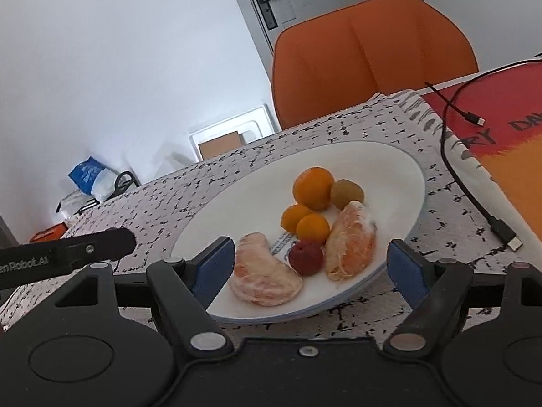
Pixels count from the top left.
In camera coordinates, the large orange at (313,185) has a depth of twenty-eight centimetres.
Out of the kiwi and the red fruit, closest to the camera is the red fruit.
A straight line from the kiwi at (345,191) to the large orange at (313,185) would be three centimetres long.
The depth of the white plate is twenty-six centimetres.
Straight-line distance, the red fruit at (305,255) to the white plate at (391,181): nine centimetres.
